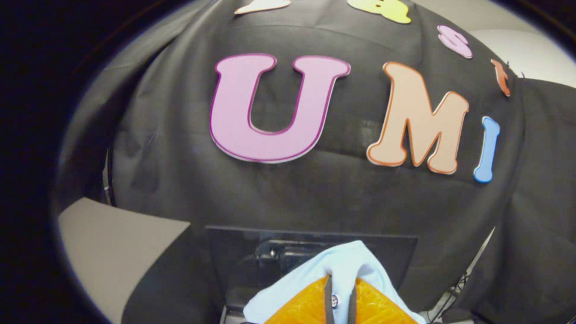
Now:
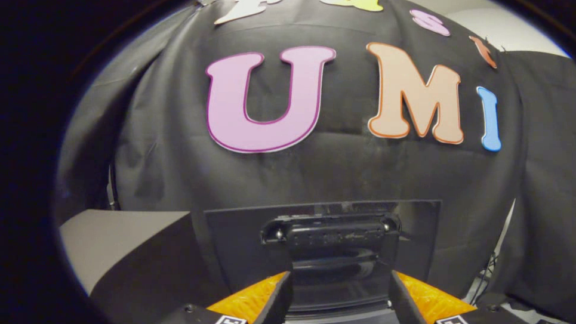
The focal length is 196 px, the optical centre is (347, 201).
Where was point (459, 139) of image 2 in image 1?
[452, 170]
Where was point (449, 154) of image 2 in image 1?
[439, 182]
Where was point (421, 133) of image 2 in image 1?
[416, 163]
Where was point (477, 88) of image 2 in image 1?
[483, 118]
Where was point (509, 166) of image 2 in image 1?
[495, 197]
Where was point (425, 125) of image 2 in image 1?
[422, 155]
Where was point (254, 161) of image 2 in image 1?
[251, 169]
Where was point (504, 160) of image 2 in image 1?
[492, 191]
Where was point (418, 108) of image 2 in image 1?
[419, 137]
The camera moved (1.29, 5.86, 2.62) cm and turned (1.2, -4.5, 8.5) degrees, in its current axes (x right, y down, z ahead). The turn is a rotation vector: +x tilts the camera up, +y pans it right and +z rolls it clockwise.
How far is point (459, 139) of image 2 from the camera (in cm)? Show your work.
Same point in image 1: (452, 170)
Lens distortion: too large to triangulate
Estimated depth ≈ 48.6 cm
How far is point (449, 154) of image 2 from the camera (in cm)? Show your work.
Same point in image 1: (439, 182)
Lens distortion: too large to triangulate
Estimated depth ≈ 49.2 cm
